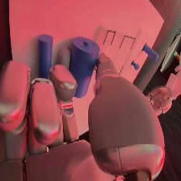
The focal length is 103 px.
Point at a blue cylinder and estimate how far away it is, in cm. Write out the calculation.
Position in the image: (81, 64)
Endpoints: (70, 67), (93, 68)
Apparent size = √((93 − 70)² + (68 − 67)²) = 23 px
Actual size ≈ 2.7 cm
Depth = focal length × actual size / apparent size = 103 × 2.7 / 23 = 12.1 cm
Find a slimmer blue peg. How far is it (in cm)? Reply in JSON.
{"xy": [45, 54], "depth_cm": 9.4}
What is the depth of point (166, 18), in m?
0.258
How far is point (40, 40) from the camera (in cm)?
8.8
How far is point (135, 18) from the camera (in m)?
0.167
